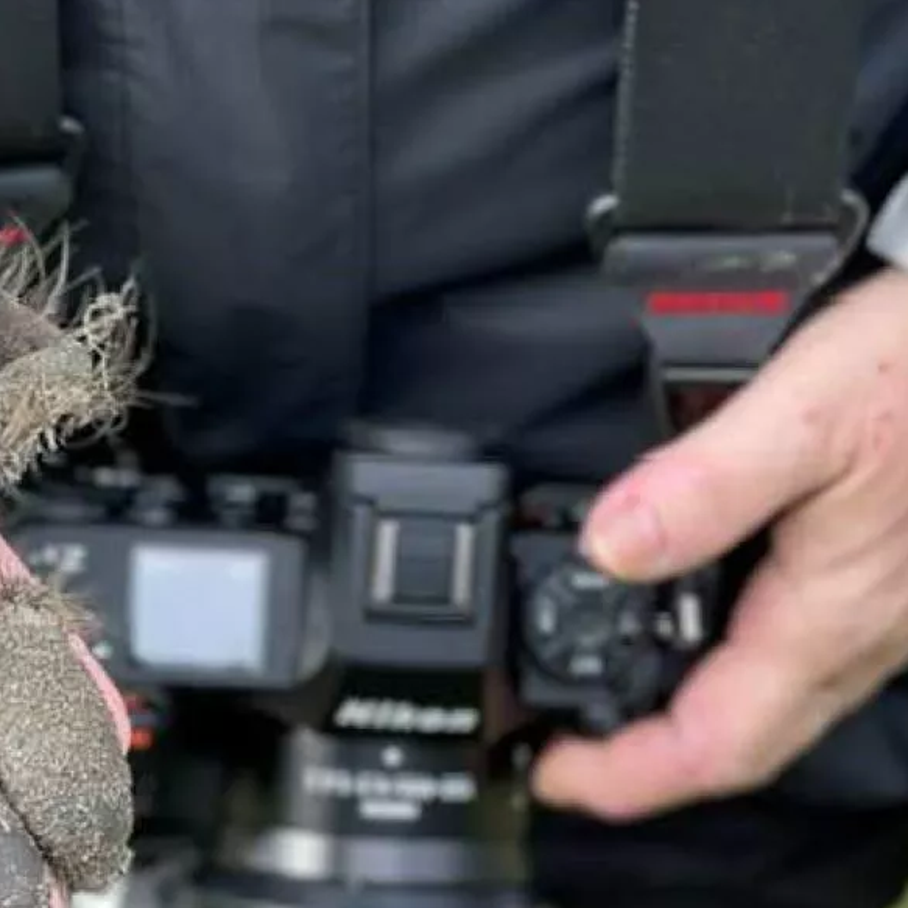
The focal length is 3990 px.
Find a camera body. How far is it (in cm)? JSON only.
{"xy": [366, 594], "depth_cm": 79.0}
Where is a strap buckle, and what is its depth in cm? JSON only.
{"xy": [721, 285], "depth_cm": 78.6}
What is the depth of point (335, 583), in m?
0.79
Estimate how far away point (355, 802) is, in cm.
81.7
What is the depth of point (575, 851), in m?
0.95
